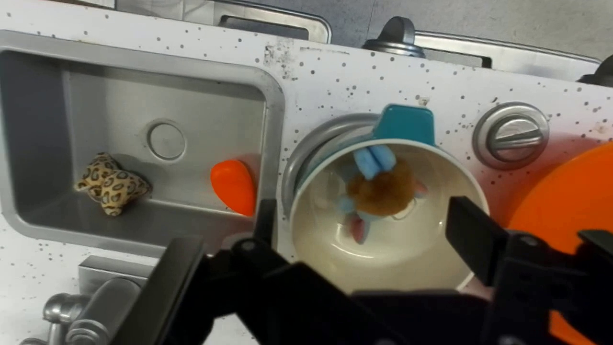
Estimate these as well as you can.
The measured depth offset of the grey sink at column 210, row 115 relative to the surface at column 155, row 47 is eight centimetres.
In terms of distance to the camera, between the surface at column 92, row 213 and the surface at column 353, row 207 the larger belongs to the surface at column 92, row 213.
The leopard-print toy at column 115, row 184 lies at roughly thirty-four centimetres from the camera.
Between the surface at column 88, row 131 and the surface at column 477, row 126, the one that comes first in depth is the surface at column 477, row 126.
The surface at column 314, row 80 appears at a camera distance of twenty-seven centimetres.
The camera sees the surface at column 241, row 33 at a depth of twenty-six centimetres.
